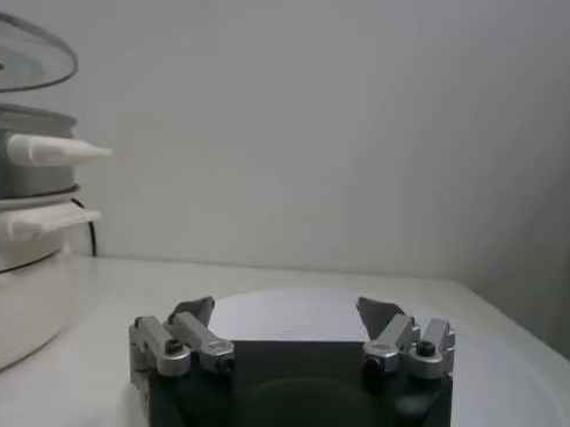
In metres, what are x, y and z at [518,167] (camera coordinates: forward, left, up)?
(0.644, -0.387, 0.076)

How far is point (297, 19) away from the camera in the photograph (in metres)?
0.599

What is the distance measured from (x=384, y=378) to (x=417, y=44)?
59.3 cm

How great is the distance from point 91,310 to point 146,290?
0.282 feet

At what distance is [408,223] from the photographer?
25.97 inches

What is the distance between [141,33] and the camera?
60.6 centimetres

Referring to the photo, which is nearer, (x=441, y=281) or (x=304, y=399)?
(x=304, y=399)

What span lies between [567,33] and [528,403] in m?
0.584

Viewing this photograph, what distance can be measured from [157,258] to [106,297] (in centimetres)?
18.1

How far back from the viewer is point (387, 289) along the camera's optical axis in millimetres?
599

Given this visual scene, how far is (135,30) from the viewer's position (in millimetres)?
606

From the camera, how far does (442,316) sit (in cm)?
50.4

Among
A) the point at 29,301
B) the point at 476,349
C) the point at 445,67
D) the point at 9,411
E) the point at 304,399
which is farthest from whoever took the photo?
the point at 445,67

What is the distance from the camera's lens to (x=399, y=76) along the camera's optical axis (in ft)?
2.021

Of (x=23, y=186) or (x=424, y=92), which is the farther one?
(x=424, y=92)

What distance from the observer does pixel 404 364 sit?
0.153 m

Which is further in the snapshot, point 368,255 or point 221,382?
point 368,255

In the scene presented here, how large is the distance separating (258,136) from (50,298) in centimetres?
39.6

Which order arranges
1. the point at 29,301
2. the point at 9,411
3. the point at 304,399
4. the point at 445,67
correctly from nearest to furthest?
the point at 304,399, the point at 9,411, the point at 29,301, the point at 445,67

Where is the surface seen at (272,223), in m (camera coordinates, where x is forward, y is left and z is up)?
(0.658, 0.023, -0.017)

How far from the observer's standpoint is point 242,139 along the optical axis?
0.632 meters

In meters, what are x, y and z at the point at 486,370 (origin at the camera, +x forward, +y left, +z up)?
(0.341, -0.178, -0.139)

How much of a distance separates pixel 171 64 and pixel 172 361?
579 mm
